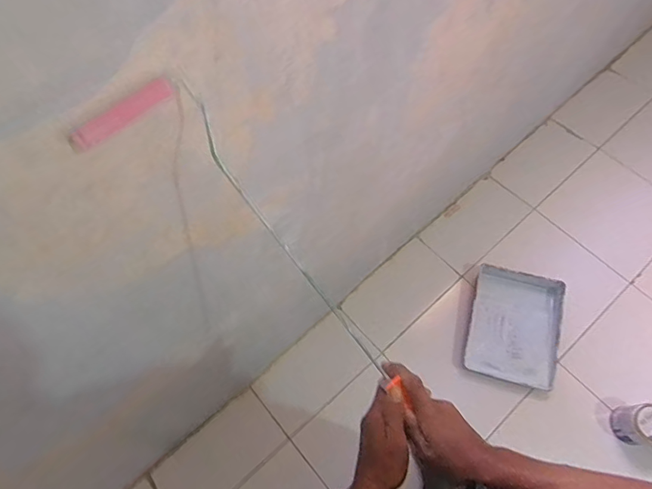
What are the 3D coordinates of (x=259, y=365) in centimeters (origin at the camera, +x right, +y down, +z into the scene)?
(-21.7, 39.1, 144.2)

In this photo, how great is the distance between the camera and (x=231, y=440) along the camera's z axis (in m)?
1.404

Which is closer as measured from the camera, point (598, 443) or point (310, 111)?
point (310, 111)

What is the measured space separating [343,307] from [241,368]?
0.386 meters

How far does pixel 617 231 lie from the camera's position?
1715mm

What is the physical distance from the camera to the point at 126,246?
62.1 cm

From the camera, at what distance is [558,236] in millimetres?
1648

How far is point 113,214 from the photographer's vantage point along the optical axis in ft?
1.825

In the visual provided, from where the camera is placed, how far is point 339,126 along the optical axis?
0.754 m

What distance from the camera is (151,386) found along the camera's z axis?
1.274 meters

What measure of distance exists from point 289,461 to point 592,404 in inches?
37.01

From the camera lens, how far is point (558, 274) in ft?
5.376

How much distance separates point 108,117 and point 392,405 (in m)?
0.460

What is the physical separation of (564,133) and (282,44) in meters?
1.610

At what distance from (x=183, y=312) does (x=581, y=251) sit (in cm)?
141.0

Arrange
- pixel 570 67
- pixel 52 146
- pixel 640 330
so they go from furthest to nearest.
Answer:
pixel 570 67, pixel 640 330, pixel 52 146

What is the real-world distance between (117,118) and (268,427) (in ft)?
3.918

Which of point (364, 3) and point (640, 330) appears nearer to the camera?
point (364, 3)

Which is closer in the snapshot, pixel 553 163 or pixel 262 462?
pixel 262 462

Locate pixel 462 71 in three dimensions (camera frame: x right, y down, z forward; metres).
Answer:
(0.297, -0.377, 0.974)

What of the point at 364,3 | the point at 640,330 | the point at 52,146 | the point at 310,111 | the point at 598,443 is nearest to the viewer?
the point at 52,146

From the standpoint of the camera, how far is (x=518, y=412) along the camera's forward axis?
1.369 m

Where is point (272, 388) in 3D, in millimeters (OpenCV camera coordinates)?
(-172, 465, 1440)
